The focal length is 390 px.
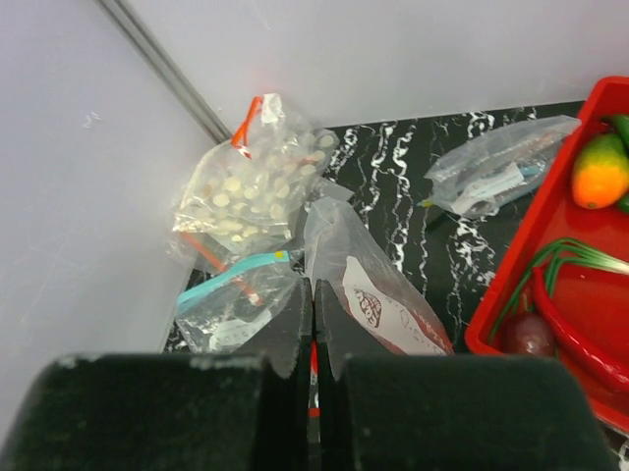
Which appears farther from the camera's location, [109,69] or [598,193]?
[109,69]

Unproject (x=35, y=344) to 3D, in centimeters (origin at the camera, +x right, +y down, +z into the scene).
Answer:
(-40.0, 14.9, 53.9)

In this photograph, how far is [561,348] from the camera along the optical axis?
0.45 meters

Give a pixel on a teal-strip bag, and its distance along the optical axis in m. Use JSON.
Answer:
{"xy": [236, 285], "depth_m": 0.596}

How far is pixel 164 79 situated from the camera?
72.8cm

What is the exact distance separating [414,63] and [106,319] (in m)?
0.66

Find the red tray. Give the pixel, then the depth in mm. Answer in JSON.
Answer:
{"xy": [521, 245], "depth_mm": 463}

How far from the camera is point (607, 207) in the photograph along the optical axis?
1.695 feet

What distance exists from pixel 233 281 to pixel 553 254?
0.44 meters

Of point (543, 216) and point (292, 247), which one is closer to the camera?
point (543, 216)

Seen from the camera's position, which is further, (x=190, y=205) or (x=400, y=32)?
(x=190, y=205)

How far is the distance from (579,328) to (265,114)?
569 millimetres

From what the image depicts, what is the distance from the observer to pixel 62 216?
566mm

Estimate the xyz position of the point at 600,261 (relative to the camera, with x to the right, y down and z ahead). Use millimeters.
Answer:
(346, 27, 467)

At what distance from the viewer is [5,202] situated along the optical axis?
1.642 feet

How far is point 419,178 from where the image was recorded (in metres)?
0.66

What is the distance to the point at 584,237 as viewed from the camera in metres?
0.51

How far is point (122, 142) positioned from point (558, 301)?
0.71 m

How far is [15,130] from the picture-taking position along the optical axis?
50.8 cm
